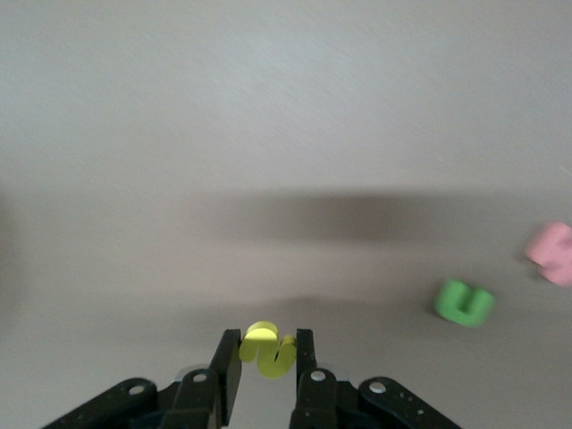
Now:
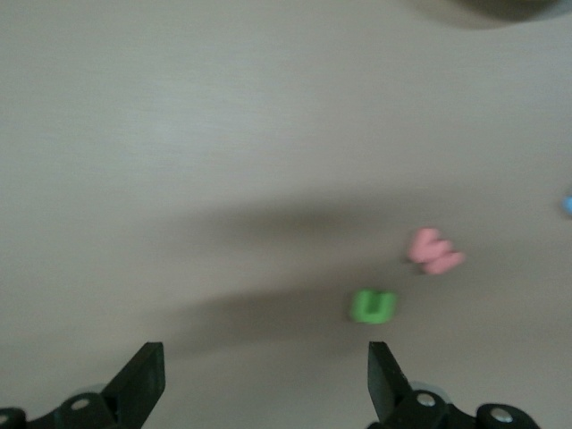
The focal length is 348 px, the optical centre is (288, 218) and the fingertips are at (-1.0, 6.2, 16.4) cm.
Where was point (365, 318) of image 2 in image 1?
[451, 315]
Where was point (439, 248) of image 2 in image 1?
[568, 254]
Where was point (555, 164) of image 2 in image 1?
out of view
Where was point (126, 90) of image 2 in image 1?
out of view
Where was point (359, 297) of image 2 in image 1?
[450, 287]
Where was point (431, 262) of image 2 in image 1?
[553, 268]
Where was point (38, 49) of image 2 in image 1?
out of view
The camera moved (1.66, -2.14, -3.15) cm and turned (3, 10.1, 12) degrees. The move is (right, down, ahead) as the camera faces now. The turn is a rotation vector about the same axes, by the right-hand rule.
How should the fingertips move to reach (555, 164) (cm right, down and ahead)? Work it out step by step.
In image 1: out of view, so can't triangulate
Depth ≈ 25.3 cm
Right of the camera ≈ 19.7 cm
Down from the camera ≈ -4.0 cm
Offset = (right, down, depth) - fingertips = (19.7, -4.0, 25.3) - (-1.0, 6.2, 16.4) = (20.7, -10.2, 8.9) cm
Would the fingertips close on that exact spot? no
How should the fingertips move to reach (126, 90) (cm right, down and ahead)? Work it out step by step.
In image 1: out of view, so can't triangulate
Depth ≈ 22.2 cm
Right of the camera ≈ -10.5 cm
Down from the camera ≈ -8.2 cm
Offset = (right, down, depth) - fingertips = (-10.5, -8.2, 22.2) - (-1.0, 6.2, 16.4) = (-9.5, -14.4, 5.8) cm
Would the fingertips close on that exact spot? no
